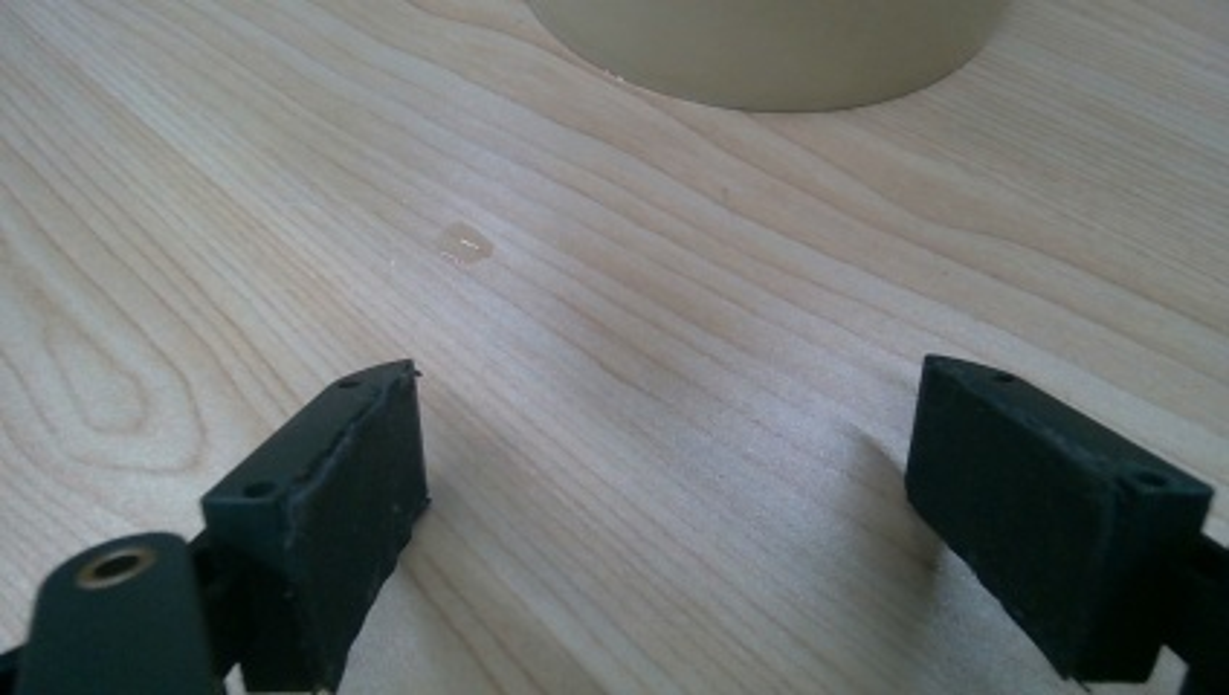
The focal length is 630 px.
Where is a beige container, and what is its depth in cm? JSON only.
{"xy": [740, 53], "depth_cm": 13.3}
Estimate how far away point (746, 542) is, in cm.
9.8
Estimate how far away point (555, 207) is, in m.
0.130
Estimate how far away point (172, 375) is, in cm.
11.1
